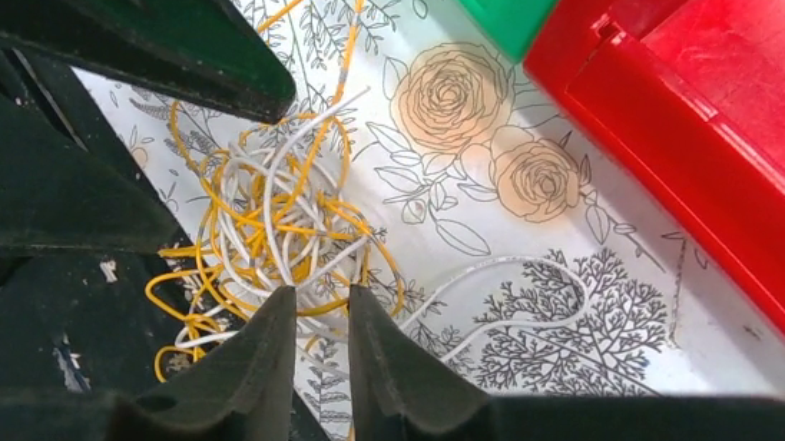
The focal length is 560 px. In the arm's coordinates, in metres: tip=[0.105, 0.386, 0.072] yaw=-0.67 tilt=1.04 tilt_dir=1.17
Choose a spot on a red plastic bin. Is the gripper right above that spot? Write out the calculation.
Red plastic bin: pixel (696, 68)
Where the gripper would land: (388, 297)
Offset right in the picture: about 0.097 m
Offset up in the picture: about 0.068 m
Picture right, in the arm's axes = (cos(yaw), sin(yaw)) = (cos(-0.67), sin(-0.67)) = (0.784, -0.621)
Picture up, in the arm's axes = (-sin(yaw), cos(yaw)) = (0.621, 0.784)
Move = offset right * picture right + offset up * picture up = 0.097 * (0.784, -0.621) + 0.068 * (0.621, 0.784) = (0.118, -0.007) m
Goal = tip + move = (0.105, 0.386) + (0.118, -0.007) = (0.223, 0.379) m
Distance to move = sqrt(0.118^2 + (-0.007)^2) = 0.118 m
Lined up (within 0.02 m)? 0.118 >= 0.02, so no
